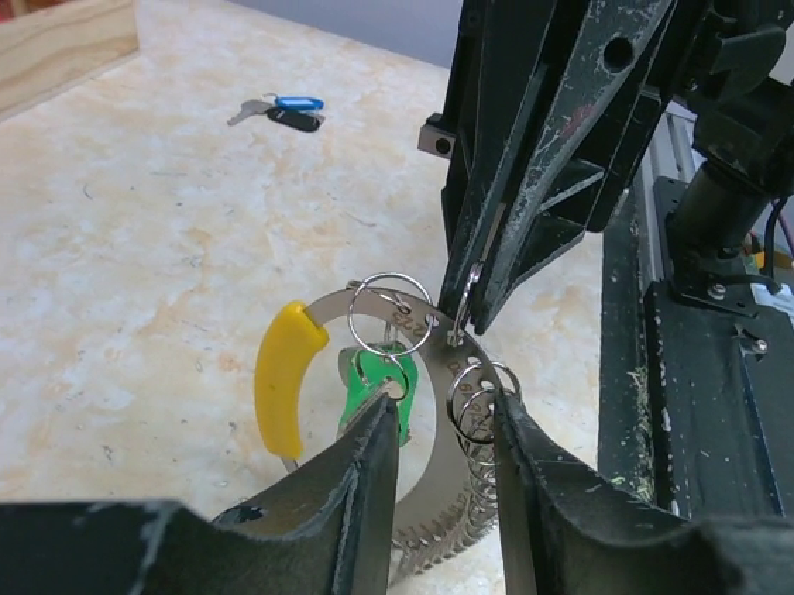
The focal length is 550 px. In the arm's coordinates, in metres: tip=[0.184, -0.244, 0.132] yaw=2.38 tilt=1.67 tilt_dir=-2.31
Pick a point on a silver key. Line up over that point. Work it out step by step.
Silver key: pixel (255, 106)
Going straight down, the gripper lands at: (436, 455)
Gap right in the picture ≈ -0.164 m
Gap up in the picture ≈ 0.405 m
Picture right, in the arm's axes = (cos(yaw), sin(yaw)) = (cos(2.38), sin(2.38)) = (-0.724, 0.690)
Picture up, in the arm's axes = (-sin(yaw), cos(yaw)) = (-0.690, -0.724)
Move = gap right × picture right + gap up × picture up = -0.164 × (-0.724, 0.690) + 0.405 × (-0.690, -0.724) = (-0.161, -0.406) m
New position = tip + move = (0.184, -0.244) + (-0.161, -0.406) = (0.023, -0.650) m
Distance to move = √((-0.161)² + (-0.406)²) = 0.437 m
Lined up to begin with (within 0.02 m)? 0.437 ≥ 0.02, so no
